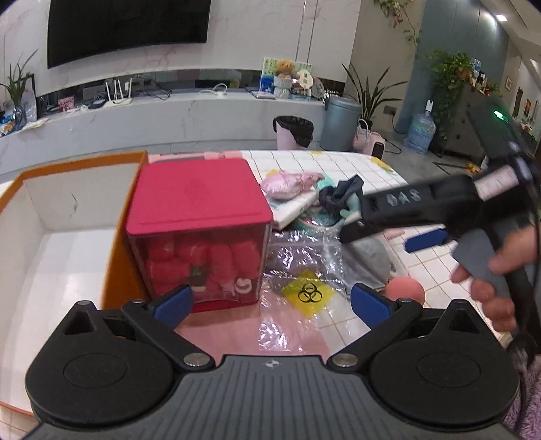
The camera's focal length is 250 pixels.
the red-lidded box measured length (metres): 0.166
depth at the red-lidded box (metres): 0.200
